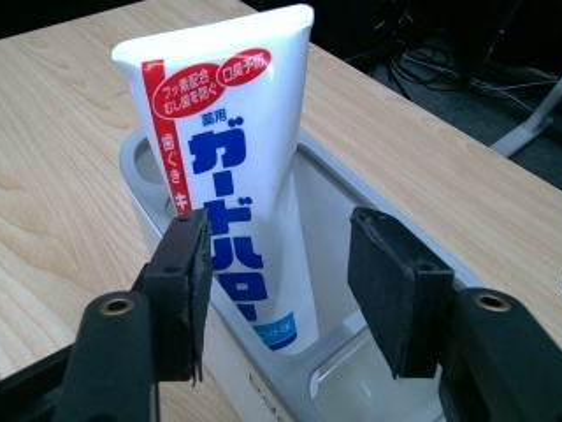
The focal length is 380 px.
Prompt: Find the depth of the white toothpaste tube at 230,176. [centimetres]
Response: 11.3

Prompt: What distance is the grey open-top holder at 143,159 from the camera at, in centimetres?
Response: 14.8

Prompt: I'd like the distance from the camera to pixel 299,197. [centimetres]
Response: 18.4

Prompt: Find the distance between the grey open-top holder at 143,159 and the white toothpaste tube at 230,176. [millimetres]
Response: 55

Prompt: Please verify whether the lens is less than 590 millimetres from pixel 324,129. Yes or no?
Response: yes

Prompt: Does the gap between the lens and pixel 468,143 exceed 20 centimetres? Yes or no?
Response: yes

